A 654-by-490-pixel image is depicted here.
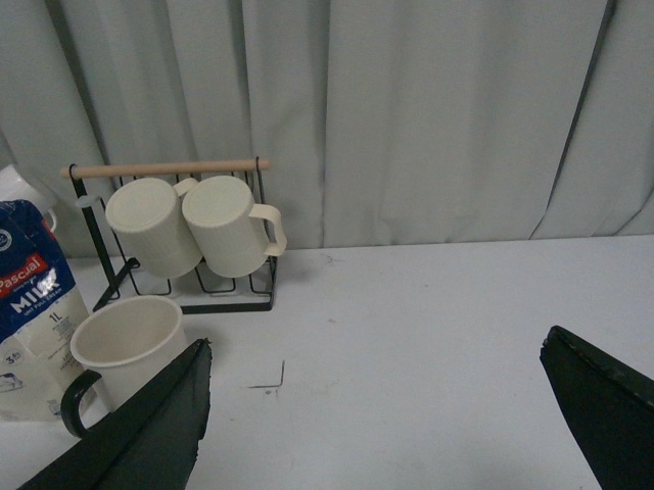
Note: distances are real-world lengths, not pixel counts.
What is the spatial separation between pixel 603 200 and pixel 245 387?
57.2cm

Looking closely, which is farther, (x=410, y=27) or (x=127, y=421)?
(x=410, y=27)

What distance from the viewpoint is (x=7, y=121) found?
495 mm

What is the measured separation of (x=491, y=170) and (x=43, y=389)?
57.7 centimetres

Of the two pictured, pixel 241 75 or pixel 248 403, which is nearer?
pixel 248 403

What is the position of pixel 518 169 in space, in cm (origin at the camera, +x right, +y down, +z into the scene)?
(26.6, -11.2, 56.4)

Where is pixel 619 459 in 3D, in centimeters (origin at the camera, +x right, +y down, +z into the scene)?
(5.6, 4.0, 7.7)

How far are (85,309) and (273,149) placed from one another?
0.950 ft

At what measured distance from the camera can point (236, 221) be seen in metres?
0.423

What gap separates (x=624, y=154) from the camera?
0.553 m

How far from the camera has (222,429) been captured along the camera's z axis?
0.373 metres

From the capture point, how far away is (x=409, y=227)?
62.5 cm

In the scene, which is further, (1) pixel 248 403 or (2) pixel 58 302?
(1) pixel 248 403

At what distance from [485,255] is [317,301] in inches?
10.86

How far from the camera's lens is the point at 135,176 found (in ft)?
1.570

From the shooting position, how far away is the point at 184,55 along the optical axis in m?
0.461

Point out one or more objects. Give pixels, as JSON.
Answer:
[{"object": "cup", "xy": [124, 352]}]

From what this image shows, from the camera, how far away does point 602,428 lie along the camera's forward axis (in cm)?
8.1
